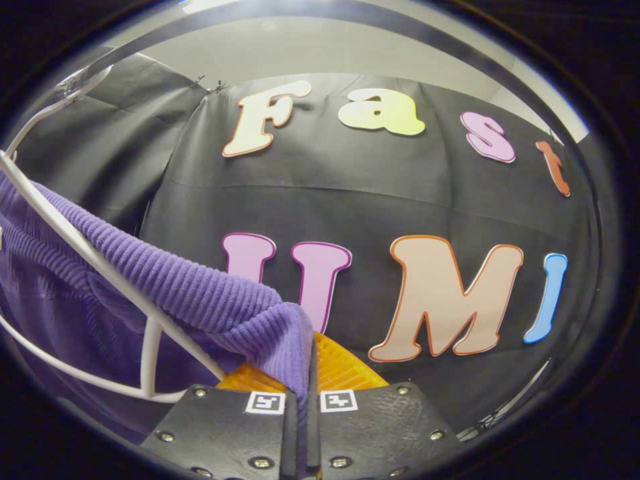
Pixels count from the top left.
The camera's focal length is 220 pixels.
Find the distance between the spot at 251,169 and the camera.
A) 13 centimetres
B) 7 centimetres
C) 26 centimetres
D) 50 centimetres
D
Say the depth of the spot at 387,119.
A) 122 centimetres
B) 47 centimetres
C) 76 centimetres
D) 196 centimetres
B
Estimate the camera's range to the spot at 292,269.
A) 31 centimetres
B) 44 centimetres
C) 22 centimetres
B
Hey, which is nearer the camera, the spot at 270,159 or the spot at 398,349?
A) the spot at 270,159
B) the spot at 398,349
B
